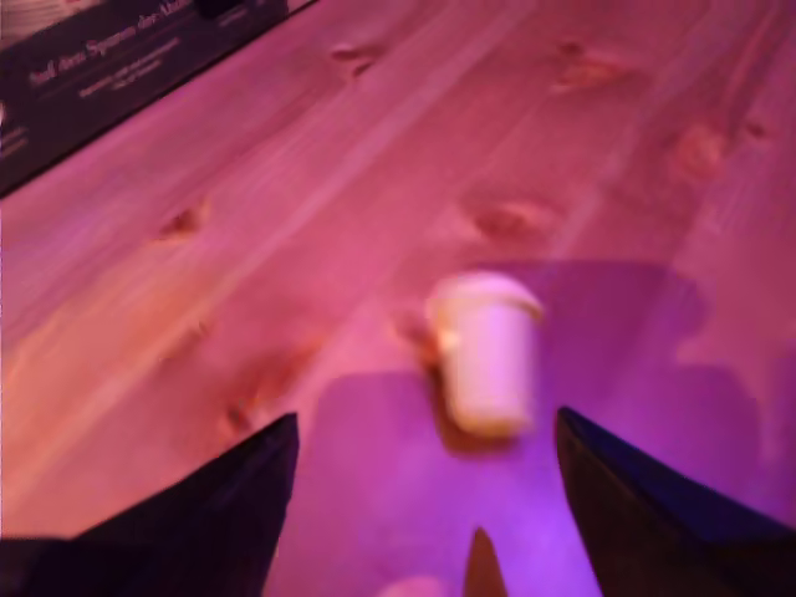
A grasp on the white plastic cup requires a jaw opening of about 3.0 centimetres.
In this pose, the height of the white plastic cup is 3.4 centimetres.
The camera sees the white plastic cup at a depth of 17.8 centimetres.
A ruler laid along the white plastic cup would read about 5.1 centimetres.
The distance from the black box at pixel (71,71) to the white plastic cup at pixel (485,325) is 21.1 centimetres.
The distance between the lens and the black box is 24.6 centimetres.
